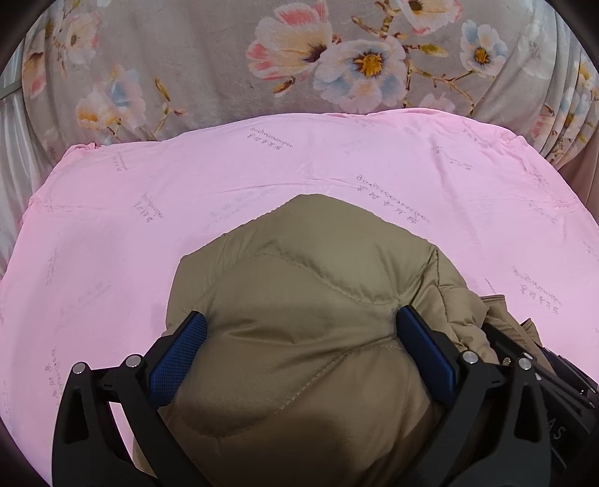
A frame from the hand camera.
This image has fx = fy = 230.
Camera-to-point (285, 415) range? 6.7 centimetres
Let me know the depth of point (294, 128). 39.0 centimetres
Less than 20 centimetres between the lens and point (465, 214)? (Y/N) N
